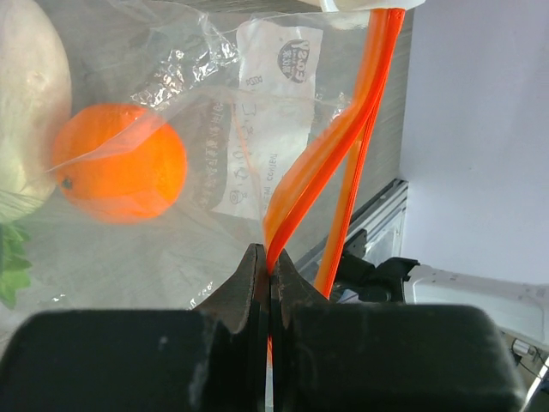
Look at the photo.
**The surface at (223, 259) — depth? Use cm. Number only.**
41.1

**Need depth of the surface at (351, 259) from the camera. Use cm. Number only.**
62.6

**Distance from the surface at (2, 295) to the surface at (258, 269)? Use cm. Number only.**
25.0

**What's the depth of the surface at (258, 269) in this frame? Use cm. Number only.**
10.8

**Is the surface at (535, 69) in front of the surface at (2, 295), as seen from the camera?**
No

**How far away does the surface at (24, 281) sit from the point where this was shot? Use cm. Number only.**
25.9

